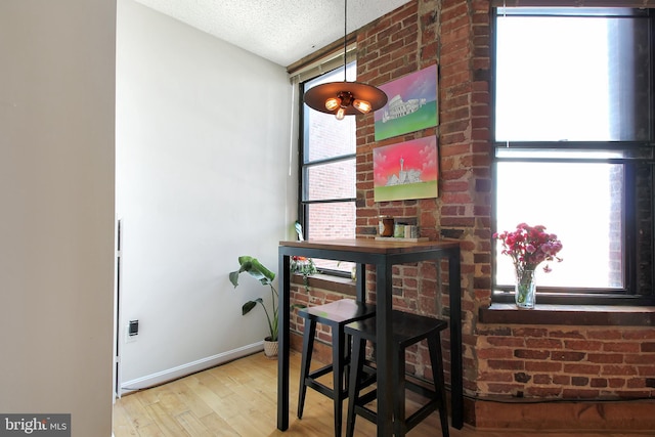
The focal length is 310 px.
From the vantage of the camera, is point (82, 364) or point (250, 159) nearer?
point (82, 364)

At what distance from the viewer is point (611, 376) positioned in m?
1.79

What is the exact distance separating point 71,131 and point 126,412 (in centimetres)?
175

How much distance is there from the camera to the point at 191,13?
2.41m

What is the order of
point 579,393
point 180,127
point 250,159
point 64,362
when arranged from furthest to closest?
1. point 250,159
2. point 180,127
3. point 579,393
4. point 64,362

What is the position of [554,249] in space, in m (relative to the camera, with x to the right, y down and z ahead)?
(1.29, 0.17, 1.76)

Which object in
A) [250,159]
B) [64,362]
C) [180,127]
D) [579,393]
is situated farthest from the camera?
[250,159]

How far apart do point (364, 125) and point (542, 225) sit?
145 centimetres

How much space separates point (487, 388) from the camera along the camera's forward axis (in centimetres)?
185

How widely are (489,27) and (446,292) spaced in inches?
68.0

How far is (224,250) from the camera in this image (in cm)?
277

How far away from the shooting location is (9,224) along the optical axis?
1237 mm

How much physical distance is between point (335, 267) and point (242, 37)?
2.24 m

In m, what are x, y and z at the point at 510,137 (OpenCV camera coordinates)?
(1.21, -0.54, 2.05)

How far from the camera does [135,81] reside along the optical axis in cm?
226

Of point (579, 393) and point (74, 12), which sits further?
point (579, 393)

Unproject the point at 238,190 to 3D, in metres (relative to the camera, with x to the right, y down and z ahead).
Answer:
(-0.82, -0.26, 2.88)

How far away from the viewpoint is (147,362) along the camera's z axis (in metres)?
2.31

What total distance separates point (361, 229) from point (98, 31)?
200 cm

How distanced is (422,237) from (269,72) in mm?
2273

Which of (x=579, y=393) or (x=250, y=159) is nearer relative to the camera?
(x=579, y=393)

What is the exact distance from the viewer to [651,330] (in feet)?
5.80

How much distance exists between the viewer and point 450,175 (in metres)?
2.03
